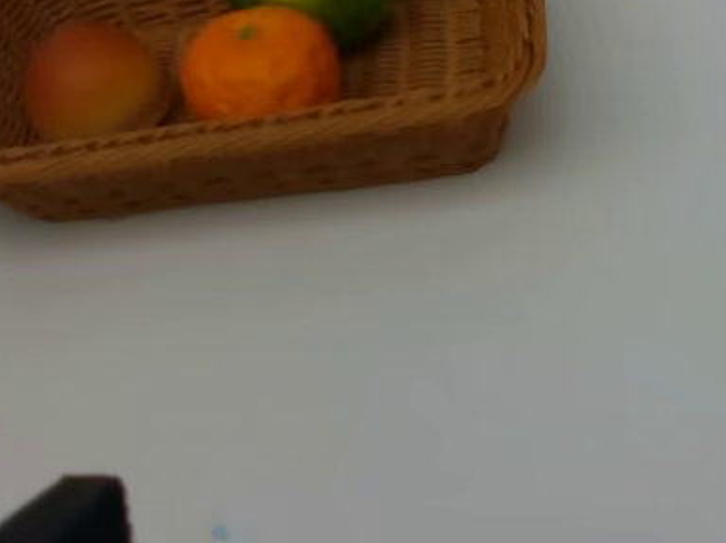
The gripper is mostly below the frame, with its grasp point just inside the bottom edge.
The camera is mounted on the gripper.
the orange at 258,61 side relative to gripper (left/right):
left
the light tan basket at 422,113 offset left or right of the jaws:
35 mm left
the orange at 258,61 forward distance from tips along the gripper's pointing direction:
410 mm
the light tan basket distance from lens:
474 mm
